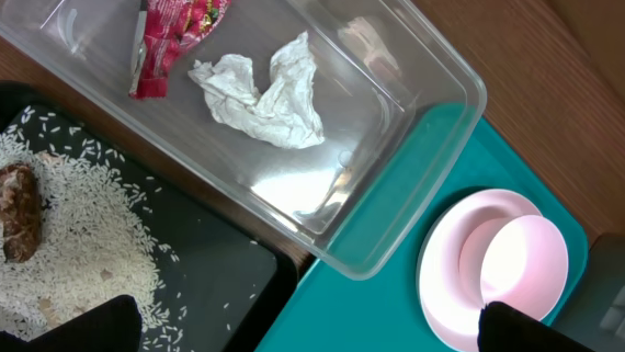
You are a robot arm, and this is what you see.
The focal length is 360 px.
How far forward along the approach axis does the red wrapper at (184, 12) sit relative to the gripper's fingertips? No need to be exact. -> 24 cm.
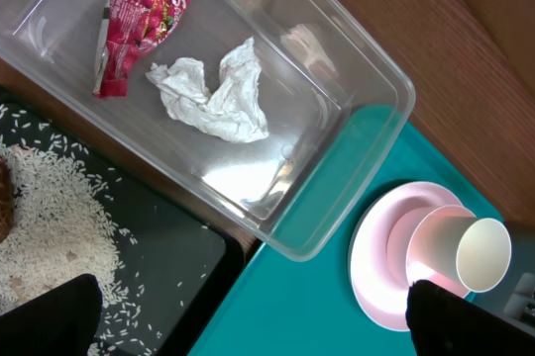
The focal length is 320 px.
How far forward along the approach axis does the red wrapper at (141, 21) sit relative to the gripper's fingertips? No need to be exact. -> 24 cm.
